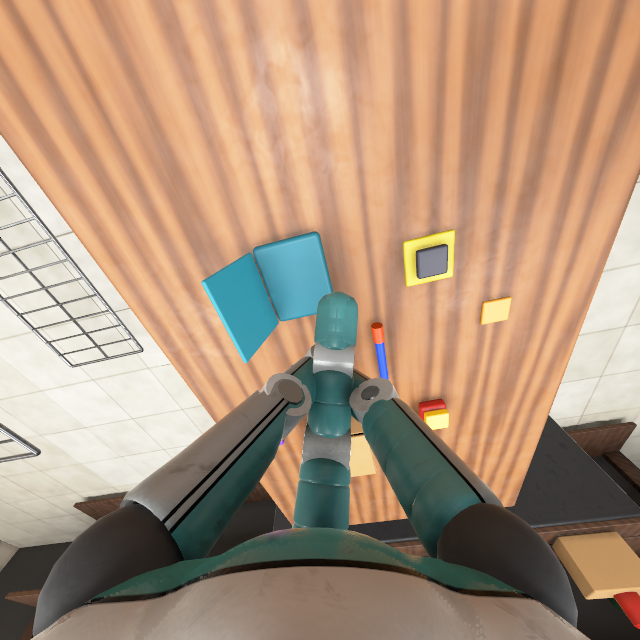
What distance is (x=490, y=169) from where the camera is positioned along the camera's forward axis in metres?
0.333

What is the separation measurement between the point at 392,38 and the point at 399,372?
513 millimetres

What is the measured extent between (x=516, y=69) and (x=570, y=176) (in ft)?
0.540

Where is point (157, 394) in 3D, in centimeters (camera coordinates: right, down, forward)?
(-109.5, 50.2, 160.2)

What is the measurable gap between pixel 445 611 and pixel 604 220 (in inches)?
22.83

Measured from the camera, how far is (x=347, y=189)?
0.343 meters

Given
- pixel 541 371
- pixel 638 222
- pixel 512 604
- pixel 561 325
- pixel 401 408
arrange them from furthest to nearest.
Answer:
pixel 638 222, pixel 541 371, pixel 561 325, pixel 401 408, pixel 512 604

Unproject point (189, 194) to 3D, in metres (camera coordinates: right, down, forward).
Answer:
(-0.189, -0.182, 0.344)

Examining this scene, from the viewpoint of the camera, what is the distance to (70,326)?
1.320 meters

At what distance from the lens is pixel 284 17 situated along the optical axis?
25.9 centimetres

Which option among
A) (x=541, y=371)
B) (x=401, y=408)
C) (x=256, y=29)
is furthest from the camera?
(x=541, y=371)

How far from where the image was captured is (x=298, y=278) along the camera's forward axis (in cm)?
39.3

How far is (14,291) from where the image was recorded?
1.210 m

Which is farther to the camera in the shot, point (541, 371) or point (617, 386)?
point (617, 386)

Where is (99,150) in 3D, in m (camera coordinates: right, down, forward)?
(-0.294, -0.226, 0.317)

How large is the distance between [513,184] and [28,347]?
227.2 cm

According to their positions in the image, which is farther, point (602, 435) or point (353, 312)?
point (602, 435)

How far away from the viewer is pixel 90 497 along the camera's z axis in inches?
91.38

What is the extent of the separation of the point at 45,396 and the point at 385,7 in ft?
8.175

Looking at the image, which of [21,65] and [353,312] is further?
[21,65]

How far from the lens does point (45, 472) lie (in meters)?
2.082

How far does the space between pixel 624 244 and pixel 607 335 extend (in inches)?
22.73

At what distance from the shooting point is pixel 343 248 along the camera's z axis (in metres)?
0.386
